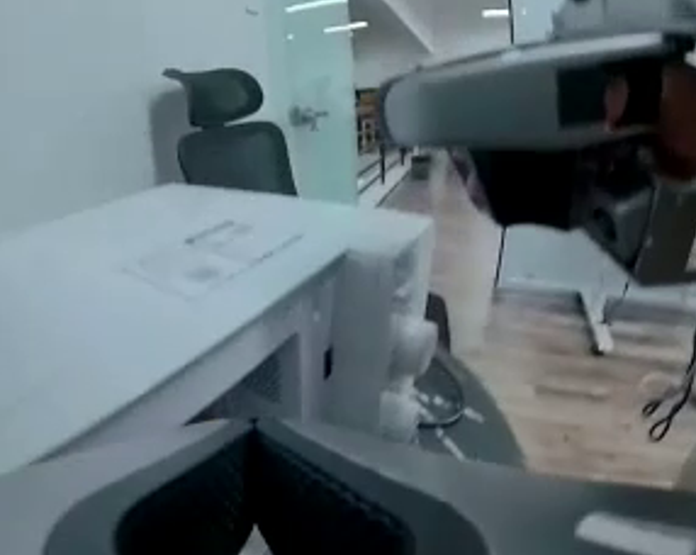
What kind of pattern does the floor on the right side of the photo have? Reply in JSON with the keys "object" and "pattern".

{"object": "floor", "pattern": "wood grain"}

Which sits in front relative to the camera, the point at x=400, y=283 or the point at x=563, y=105?

The point at x=563, y=105.

How far does the camera sit from the point at x=193, y=271, in m? Round it.

Around 0.18 metres.

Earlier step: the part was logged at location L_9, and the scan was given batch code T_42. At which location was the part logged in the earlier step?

The part was logged at location L_9.

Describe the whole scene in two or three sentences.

A large white box-shaped object with faint printing on top stands in a bright indoor room, with a dark office chair behind it against a pale wall. A grey and black piece of equipment hangs into view at the upper right, above a wood-look floor. Dark gripper parts fill the bottom edge, and a glass door with a metal handle is in the background.

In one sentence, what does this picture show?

It shows a robot-mounted camera's view of an office-like room with a white box-shaped object, a dark office chair and a glass door.

Range to the point at x=35, y=198, in m? Round it.

Around 0.53 metres.

